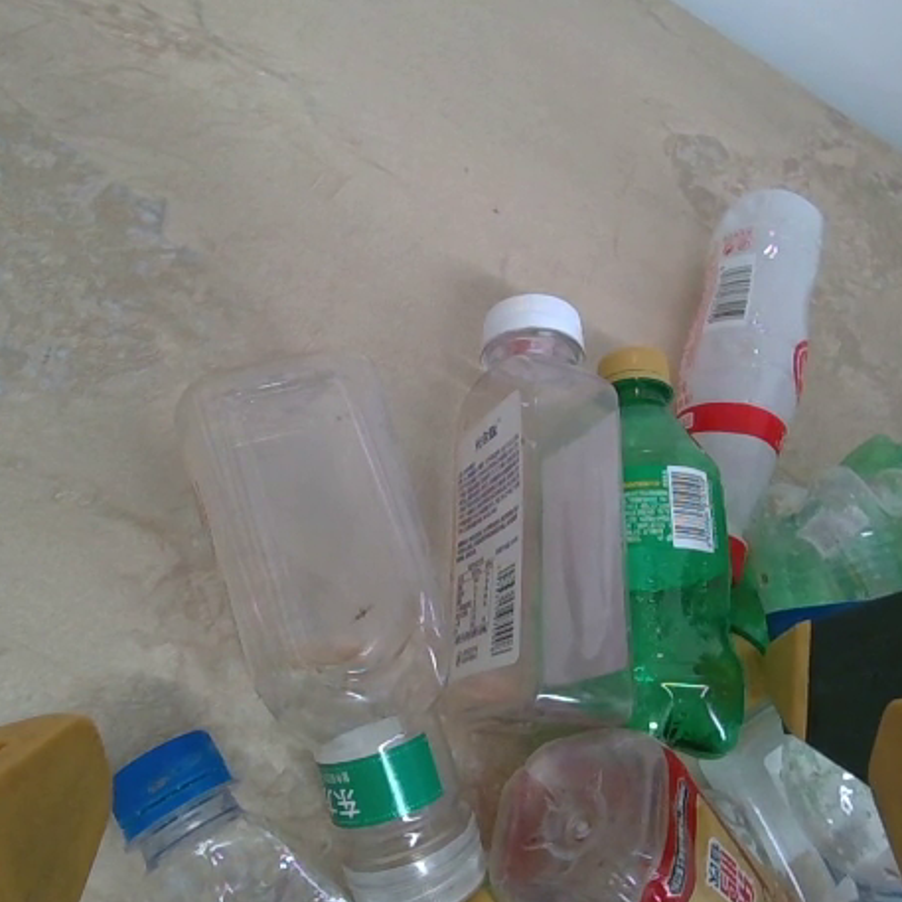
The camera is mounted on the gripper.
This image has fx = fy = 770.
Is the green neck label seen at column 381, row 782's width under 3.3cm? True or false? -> true
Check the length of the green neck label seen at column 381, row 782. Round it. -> approximately 3cm
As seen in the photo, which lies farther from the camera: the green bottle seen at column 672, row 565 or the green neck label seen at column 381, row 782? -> the green bottle
